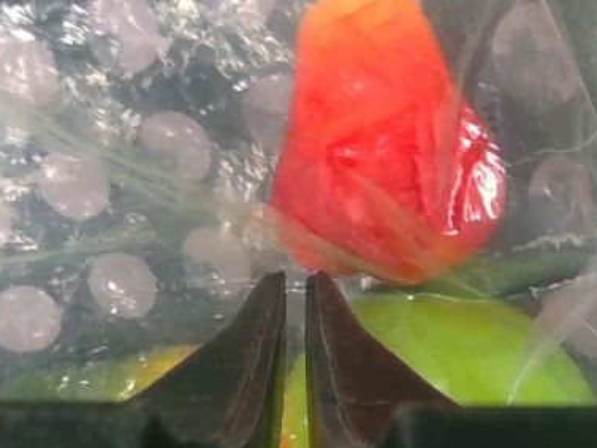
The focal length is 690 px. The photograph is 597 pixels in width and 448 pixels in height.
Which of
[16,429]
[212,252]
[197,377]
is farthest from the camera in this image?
[212,252]

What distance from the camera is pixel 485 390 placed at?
0.491 feet

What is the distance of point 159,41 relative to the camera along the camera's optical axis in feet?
0.71

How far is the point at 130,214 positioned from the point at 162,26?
6.4 centimetres

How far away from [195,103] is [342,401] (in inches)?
6.18

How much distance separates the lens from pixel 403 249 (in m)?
0.14

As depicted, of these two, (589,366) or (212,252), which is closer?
(589,366)

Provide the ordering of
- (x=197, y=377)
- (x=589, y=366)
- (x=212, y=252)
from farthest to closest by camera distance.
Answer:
(x=212, y=252), (x=589, y=366), (x=197, y=377)

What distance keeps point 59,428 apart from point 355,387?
0.06m

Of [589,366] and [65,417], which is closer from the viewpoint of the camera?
[65,417]

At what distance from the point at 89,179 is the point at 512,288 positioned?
0.14 m

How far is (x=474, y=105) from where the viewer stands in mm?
200

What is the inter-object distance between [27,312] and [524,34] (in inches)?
7.63

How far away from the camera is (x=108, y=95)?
22.6 centimetres

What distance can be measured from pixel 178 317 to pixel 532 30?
0.15m

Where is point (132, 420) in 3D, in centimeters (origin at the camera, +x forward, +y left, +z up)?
(3.4, 0.8, -1.0)

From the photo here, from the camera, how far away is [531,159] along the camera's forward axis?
198 mm

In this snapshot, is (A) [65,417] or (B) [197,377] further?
(B) [197,377]

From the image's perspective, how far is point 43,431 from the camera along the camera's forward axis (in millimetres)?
33

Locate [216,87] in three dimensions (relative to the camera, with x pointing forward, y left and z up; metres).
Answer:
(0.217, 0.026, 0.043)

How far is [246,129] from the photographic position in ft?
0.72

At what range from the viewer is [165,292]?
0.24 metres

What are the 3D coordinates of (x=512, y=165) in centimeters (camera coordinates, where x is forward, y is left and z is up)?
(19.9, -6.2, 1.7)
